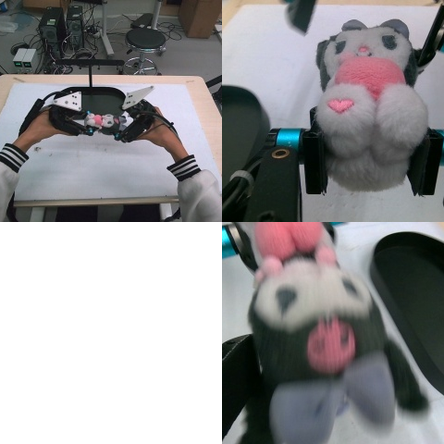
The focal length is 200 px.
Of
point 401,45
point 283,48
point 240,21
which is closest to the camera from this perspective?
point 401,45

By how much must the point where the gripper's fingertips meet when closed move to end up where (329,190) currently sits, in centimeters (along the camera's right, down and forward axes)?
(-2.0, 8.5, 12.2)

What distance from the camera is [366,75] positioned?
3.14 inches

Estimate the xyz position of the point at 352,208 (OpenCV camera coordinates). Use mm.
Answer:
(22, 108, 221)

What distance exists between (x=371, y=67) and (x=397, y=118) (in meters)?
0.026

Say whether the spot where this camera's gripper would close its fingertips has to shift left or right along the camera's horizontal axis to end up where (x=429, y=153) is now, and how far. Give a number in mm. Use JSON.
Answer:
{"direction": "right", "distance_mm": 20}

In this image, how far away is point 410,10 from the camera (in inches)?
16.70

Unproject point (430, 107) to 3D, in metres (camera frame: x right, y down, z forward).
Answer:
(0.141, -0.005, 0.282)

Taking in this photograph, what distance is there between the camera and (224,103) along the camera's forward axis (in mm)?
329

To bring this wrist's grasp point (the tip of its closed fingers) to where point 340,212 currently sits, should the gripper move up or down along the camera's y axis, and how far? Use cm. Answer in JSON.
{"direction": "down", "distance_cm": 10.4}

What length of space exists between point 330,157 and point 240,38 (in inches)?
17.13

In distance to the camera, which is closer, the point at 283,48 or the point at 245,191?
the point at 245,191

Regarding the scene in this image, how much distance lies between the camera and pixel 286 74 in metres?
0.354

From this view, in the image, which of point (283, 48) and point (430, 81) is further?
point (283, 48)

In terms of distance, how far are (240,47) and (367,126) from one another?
1.367 ft

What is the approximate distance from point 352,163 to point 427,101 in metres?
0.254

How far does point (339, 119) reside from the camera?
69 mm

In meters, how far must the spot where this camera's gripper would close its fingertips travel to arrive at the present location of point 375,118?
0.043

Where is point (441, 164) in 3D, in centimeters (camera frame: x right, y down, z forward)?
(4.3, 2.1, 7.6)

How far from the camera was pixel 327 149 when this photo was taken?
0.078 meters

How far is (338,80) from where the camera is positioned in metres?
0.083

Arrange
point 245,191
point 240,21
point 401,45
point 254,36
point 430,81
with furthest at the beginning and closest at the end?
point 240,21 → point 254,36 → point 430,81 → point 401,45 → point 245,191

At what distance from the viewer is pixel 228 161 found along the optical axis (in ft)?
0.890

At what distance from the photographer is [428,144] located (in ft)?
0.231

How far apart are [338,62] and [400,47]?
3.1 centimetres

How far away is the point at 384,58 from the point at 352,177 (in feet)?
0.173

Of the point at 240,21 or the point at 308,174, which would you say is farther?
the point at 240,21
